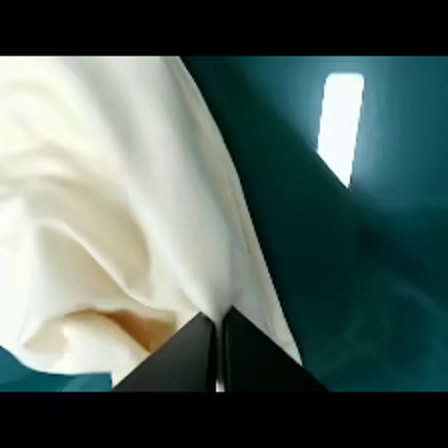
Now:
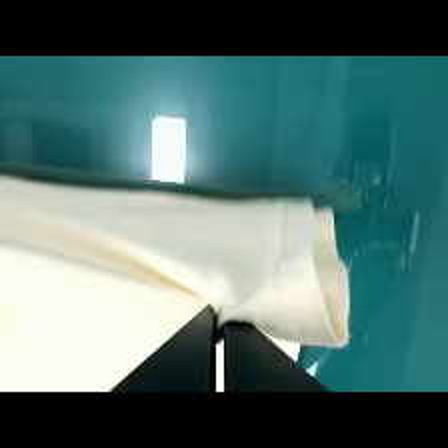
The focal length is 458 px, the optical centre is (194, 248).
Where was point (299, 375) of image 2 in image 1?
on the gripper
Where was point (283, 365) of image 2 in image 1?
on the gripper
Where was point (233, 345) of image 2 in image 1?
on the gripper
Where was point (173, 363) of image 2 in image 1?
on the gripper
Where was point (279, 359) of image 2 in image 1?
on the gripper
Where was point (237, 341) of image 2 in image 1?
on the gripper
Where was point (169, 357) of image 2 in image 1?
on the gripper
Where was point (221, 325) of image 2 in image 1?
on the gripper
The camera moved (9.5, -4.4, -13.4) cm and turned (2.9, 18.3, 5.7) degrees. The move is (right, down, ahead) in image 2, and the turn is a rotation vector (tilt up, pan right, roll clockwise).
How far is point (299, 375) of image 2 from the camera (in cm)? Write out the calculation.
In image 1: it moves with the camera, so can't triangulate
Depth ~ 10.9 cm
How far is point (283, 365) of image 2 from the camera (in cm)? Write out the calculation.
In image 1: it moves with the camera, so can't triangulate
Depth ~ 11.5 cm
